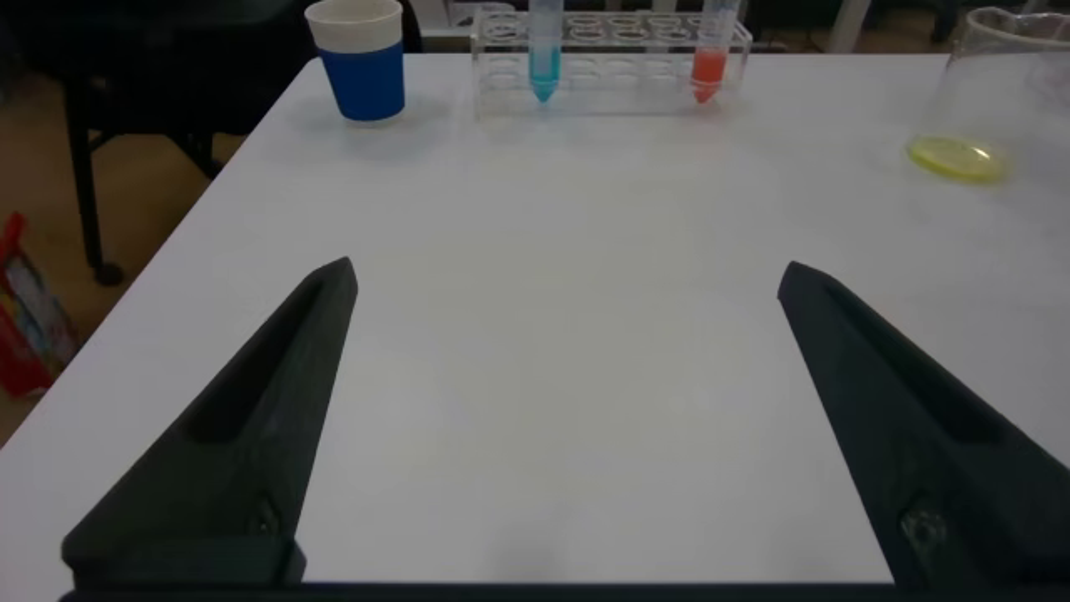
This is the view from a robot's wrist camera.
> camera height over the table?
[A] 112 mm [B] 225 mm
[B] 225 mm
